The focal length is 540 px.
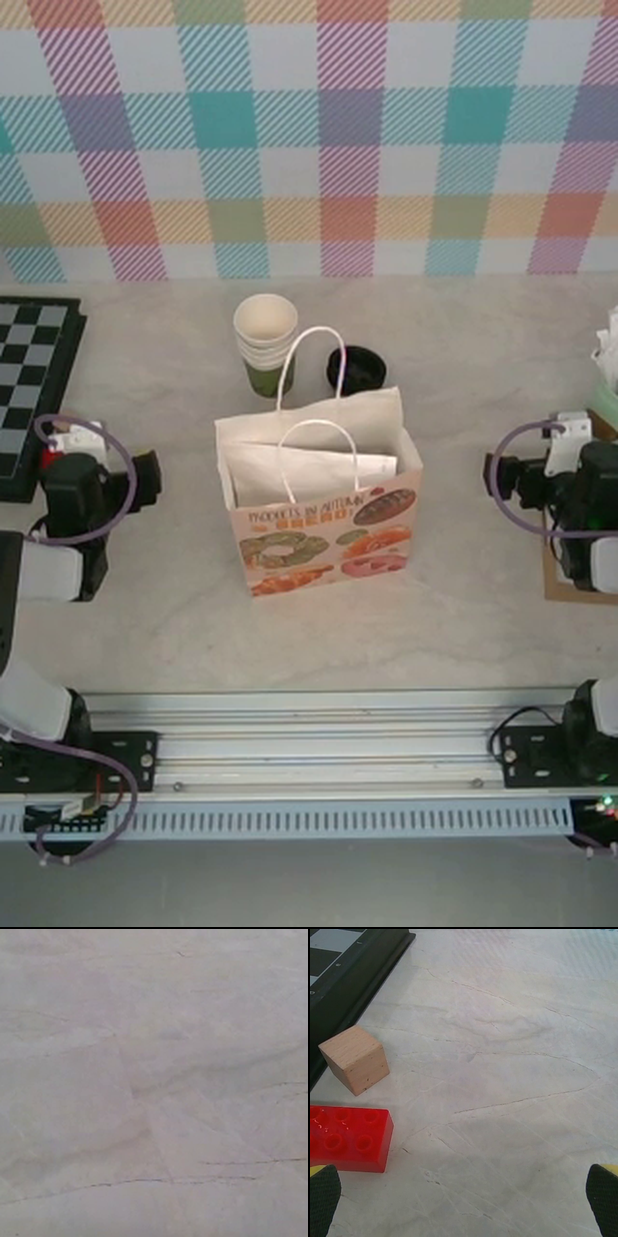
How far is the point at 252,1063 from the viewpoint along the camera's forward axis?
21.9 cm

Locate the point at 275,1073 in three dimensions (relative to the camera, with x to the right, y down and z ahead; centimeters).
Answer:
(4.9, -0.4, 21.3)

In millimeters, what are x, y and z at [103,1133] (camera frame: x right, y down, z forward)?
(-19, 20, 209)

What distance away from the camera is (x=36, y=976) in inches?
11.49

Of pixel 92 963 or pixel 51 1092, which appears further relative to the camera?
pixel 92 963

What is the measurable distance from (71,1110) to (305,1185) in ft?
0.32

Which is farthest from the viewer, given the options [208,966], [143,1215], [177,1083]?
[208,966]

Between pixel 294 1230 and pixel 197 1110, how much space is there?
6.3cm

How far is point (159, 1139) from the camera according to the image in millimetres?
202

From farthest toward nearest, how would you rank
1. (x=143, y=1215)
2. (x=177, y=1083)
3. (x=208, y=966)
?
(x=208, y=966)
(x=177, y=1083)
(x=143, y=1215)

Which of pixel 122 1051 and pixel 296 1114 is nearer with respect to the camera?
pixel 296 1114

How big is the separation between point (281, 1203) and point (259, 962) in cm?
13.4

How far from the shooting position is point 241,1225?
171 mm

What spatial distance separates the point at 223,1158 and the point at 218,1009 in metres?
0.08

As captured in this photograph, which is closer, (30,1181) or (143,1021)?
(30,1181)

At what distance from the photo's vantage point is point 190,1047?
23.3 cm

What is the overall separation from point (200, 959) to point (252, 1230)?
0.15 meters

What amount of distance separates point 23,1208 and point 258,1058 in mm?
108

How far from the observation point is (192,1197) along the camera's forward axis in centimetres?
18.1

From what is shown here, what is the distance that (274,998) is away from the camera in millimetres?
244

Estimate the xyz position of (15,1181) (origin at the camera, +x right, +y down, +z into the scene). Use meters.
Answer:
(-0.051, 0.037, 0.202)

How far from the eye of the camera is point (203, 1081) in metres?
0.22

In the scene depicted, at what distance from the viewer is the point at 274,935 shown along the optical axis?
277 millimetres
